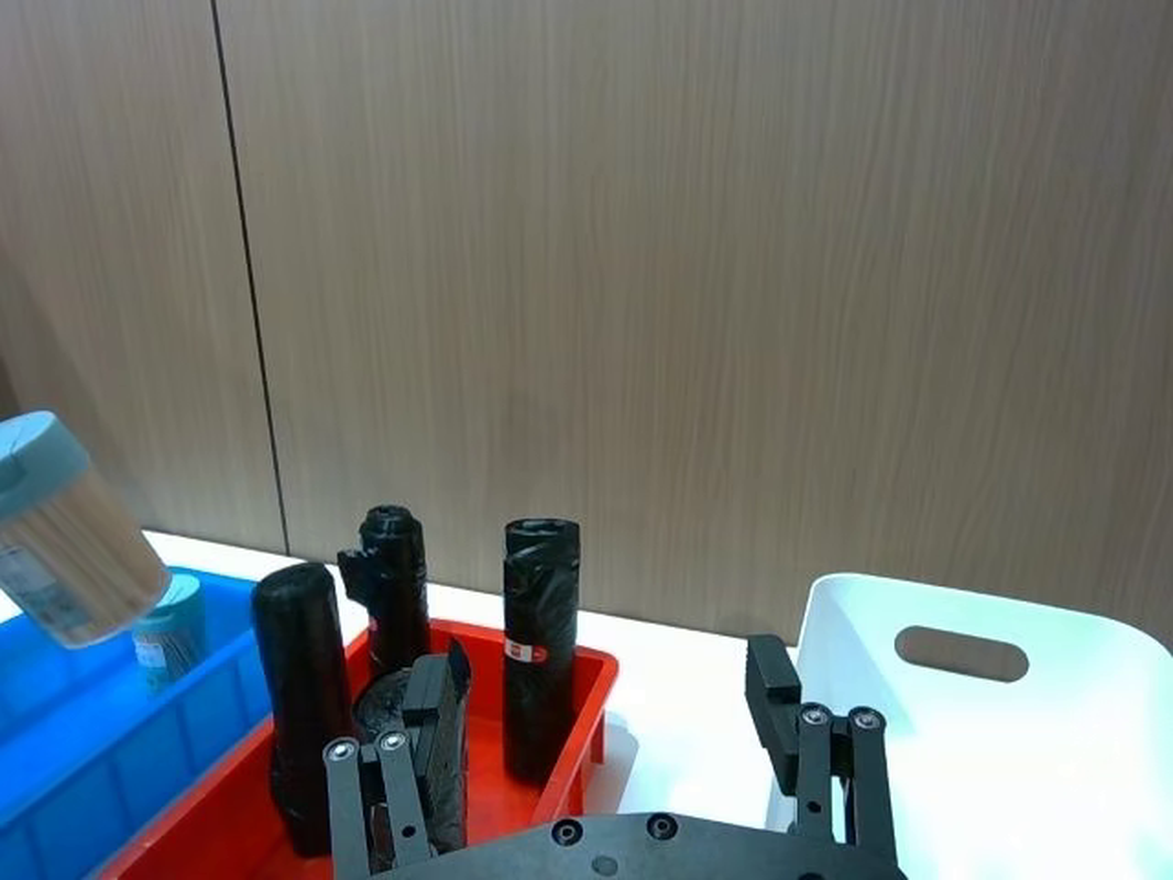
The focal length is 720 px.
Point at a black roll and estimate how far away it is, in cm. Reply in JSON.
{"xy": [539, 545], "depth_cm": 42.1}
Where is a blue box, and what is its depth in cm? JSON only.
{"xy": [99, 750], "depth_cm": 38.2}
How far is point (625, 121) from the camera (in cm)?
52.5
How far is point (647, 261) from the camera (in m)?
0.551
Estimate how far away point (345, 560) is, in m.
0.448
